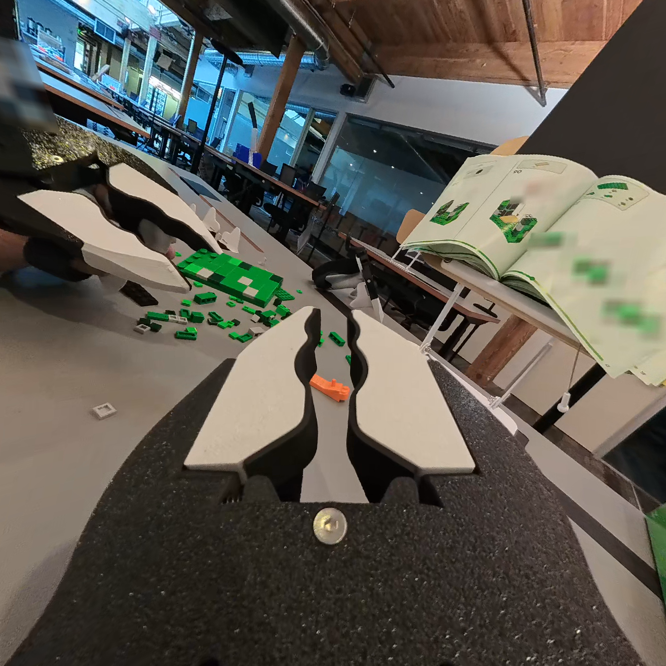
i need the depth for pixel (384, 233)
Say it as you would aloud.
four thousand eight hundred three millimetres

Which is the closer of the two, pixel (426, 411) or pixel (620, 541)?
pixel (426, 411)

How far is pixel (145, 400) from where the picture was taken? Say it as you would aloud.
one hundred seventy-eight millimetres

